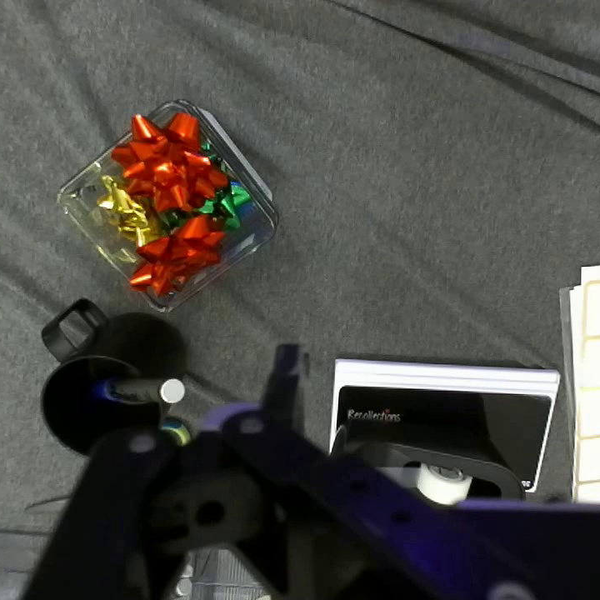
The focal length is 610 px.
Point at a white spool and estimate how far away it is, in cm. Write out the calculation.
Pixel: (442, 482)
Opposite edges: (418, 481), (468, 489)
Size in the image = √((468 - 418)² + (489 - 481)²) = 51 px
True size ≈ 4.1 cm
Depth = focal length × true size / size in the image = 610 × 4.1 / 51 = 49.0 cm
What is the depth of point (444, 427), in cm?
54.0
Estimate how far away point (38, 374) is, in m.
0.53
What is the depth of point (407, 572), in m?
0.07
